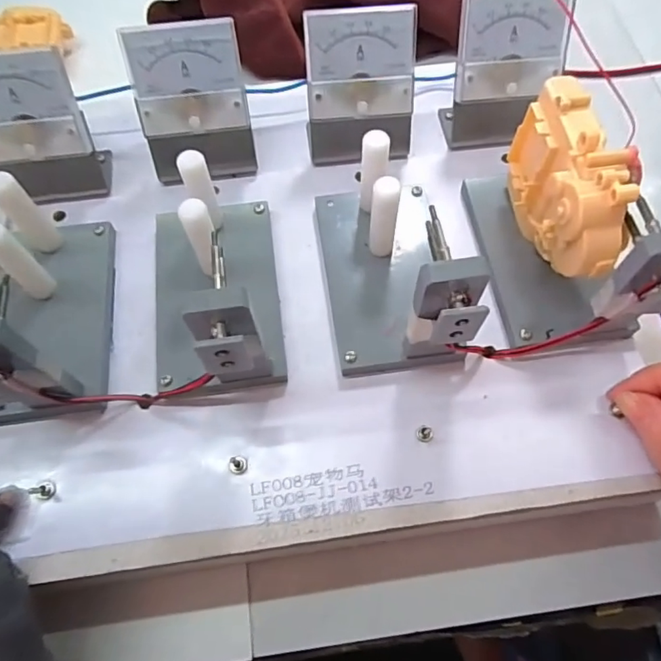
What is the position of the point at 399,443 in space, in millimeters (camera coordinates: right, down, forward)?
(36, 59, 259)

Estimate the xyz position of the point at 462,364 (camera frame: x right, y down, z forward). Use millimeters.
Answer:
(73, 19, 279)

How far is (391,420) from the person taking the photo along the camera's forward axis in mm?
265

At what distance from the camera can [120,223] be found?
326 millimetres

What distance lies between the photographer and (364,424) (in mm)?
265

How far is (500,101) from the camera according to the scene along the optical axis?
1.075ft

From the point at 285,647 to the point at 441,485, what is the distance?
13.5cm

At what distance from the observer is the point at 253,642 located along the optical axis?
27.6cm

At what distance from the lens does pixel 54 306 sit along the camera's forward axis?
0.29 m

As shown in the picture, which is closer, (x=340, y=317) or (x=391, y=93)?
(x=340, y=317)

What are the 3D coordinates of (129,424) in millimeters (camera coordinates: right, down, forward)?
(-107, 50, 266)

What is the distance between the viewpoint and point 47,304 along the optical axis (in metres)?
0.29

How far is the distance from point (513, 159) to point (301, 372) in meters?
0.18

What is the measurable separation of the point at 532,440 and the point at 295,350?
13.6 centimetres

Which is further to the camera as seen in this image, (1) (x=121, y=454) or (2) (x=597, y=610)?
(2) (x=597, y=610)

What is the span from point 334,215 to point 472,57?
12.4 cm

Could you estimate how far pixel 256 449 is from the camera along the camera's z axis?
25.8cm

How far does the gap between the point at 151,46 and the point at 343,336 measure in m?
0.20

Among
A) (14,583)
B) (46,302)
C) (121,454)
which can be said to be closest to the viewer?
(14,583)

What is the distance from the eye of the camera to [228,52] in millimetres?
302

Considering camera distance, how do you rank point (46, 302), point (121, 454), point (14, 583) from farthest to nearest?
point (46, 302) → point (121, 454) → point (14, 583)

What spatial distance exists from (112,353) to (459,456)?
0.20 metres
